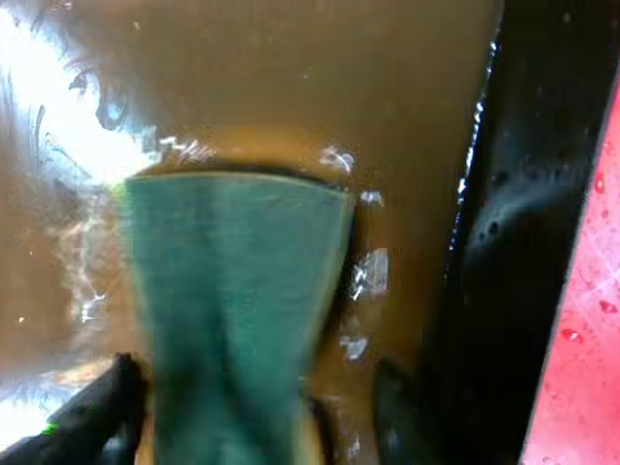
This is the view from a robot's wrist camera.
Query: Say the move that gets the fingers lined up with the green sponge at <230, 297>. Use inches.
Result: 0.2 inches to the left / 0.7 inches up
Query: For alignment with the red tray at <619, 322>, would you move the gripper left or right?
A. left B. right
Result: B
Query: How much left-right adjustment before the fingers are lined up with the black tray at <516, 194>?
A. 2.3 inches to the right B. 2.3 inches to the left
Result: A
Query: Please estimate how far the black tray at <516, 194> lies ahead of the gripper tips along its pointing axis.
A. 2.8 inches B. 1.3 inches C. 6.1 inches D. 0.6 inches
Result: D
Query: How far ahead, along the approach direction, is the red tray at <619, 322> from the gripper fingers?
A. 0.5 inches B. 0.9 inches C. 0.3 inches
Result: B
Query: Along the approach axis, how far is the green sponge at <230, 297> ahead of the jaws in inches?
Result: 0.4 inches
